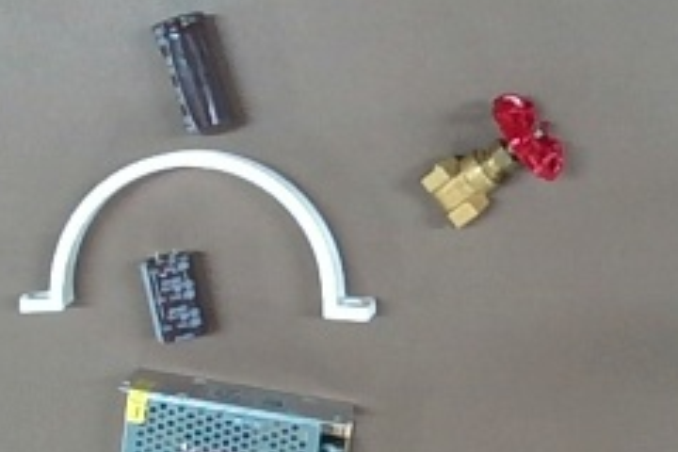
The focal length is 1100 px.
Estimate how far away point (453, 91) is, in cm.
60.5
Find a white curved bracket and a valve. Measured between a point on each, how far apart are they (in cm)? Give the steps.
White curved bracket: pixel (334, 306), depth ~ 60.7 cm
Valve: pixel (461, 179), depth ~ 59.0 cm
Offset in the image plane ~ 9.8 cm
Depth offset = 60.7 - 59.0 = 1.7 cm
Straight-line distance = sqrt(offset in the image plane**2 + depth offset**2) = sqrt(9.8**2 + 1.7**2) = 9.9 cm
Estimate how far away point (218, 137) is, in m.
0.616
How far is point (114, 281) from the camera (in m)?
0.633
